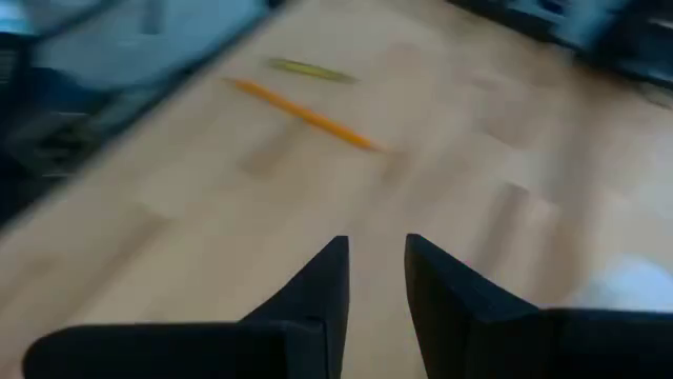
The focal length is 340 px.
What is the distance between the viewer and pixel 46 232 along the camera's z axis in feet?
0.861

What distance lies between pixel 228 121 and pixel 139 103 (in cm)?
8.9

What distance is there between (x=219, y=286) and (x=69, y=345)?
0.234 meters

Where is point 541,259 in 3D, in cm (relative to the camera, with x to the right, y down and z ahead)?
(16.6, 5.8, 28.4)

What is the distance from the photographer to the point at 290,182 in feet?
0.989

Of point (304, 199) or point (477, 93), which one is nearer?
point (304, 199)

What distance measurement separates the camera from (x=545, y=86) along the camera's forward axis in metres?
0.388

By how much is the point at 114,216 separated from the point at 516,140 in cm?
37.7

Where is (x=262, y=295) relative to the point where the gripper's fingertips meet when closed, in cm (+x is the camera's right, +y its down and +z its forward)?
(-7.1, 5.9, 14.4)

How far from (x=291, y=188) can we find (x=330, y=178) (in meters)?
0.036

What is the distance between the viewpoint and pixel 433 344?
0.255 feet

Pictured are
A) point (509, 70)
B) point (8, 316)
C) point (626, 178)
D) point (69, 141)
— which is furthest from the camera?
point (509, 70)

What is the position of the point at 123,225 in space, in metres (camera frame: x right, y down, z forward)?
(-0.176, 0.028, 0.270)

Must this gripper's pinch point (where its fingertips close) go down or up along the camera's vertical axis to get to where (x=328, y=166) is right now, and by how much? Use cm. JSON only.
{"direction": "up", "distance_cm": 4.0}

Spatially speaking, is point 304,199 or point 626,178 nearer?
point 304,199

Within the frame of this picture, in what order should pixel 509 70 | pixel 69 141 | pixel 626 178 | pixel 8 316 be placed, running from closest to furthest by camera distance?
pixel 8 316 < pixel 69 141 < pixel 626 178 < pixel 509 70

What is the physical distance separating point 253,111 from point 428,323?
0.301m

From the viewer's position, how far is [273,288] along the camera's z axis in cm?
25.6

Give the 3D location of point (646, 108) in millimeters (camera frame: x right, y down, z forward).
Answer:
(344, -93, 383)

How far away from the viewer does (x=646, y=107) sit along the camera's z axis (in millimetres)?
384

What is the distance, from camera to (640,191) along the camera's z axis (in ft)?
1.072

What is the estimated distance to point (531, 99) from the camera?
1.235 feet

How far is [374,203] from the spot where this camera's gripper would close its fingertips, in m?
0.190

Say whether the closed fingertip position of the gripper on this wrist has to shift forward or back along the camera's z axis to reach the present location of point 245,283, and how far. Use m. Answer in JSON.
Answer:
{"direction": "forward", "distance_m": 0.147}

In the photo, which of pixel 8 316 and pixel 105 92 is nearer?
pixel 8 316

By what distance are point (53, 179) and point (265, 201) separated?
17.5cm

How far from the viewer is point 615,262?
0.944ft
